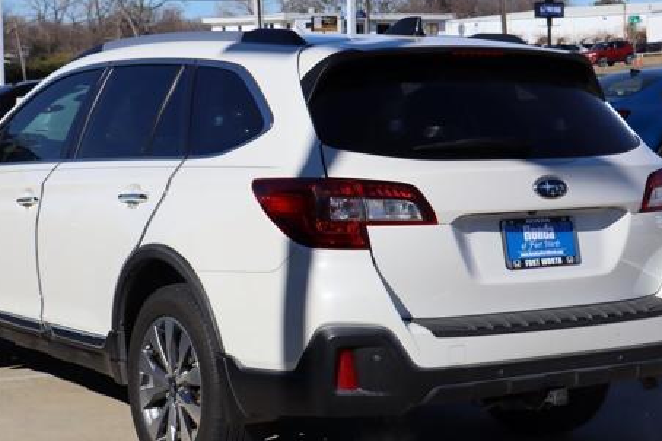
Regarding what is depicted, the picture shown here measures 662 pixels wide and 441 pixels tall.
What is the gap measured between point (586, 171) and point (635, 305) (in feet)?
1.90

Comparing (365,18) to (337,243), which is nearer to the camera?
(337,243)

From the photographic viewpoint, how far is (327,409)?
4.80 metres

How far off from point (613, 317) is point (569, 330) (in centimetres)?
24

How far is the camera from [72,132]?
6366 millimetres

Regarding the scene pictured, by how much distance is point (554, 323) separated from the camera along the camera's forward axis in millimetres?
5052

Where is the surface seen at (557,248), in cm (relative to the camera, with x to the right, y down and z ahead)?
(90, 11, 517)

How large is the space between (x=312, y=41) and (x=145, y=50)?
103 cm

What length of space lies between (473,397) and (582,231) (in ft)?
2.83

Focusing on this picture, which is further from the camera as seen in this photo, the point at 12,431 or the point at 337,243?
the point at 12,431

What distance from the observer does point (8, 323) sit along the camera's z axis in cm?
671

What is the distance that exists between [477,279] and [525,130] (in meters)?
0.75

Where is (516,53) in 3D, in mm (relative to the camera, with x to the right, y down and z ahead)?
(795, -715, 5558)

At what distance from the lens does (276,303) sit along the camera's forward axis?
15.8ft

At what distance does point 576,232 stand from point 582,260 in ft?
0.37

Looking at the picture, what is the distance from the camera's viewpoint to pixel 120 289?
567 cm

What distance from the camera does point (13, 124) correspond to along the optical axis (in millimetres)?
7001

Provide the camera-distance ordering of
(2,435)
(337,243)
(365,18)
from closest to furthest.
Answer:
(337,243) → (2,435) → (365,18)

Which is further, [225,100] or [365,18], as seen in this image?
[365,18]

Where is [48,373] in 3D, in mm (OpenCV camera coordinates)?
(-1674, 905, 7633)

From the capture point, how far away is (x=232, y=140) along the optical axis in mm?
5302

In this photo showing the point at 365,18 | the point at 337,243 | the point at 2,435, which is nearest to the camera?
the point at 337,243

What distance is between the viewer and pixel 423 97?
5.20 metres
